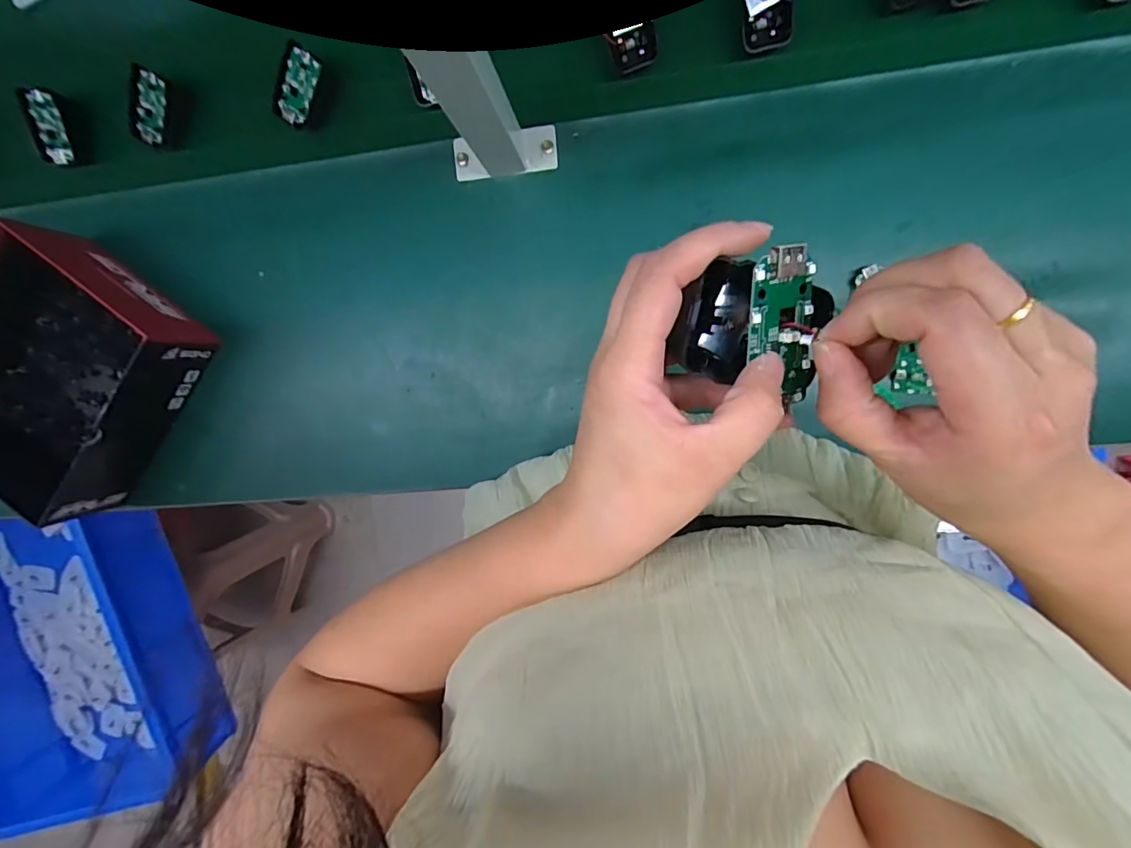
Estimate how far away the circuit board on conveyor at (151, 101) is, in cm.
51.2
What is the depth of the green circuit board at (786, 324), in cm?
19.3
